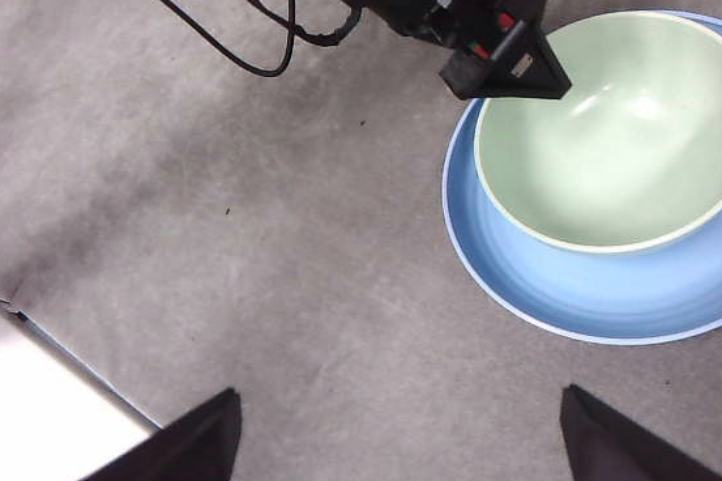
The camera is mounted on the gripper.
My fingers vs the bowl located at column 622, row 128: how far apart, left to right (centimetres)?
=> 13.3 centimetres to the right
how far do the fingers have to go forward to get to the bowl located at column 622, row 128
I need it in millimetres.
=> 259 millimetres
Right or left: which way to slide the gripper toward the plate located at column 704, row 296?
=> Right
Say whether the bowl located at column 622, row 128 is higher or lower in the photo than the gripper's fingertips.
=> Higher
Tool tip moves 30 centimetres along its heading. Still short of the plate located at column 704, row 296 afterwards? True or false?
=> False
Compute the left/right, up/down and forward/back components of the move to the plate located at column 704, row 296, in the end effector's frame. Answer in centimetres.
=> 15.6 centimetres to the right; 5.4 centimetres down; 17.5 centimetres forward
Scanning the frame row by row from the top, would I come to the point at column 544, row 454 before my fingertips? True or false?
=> False
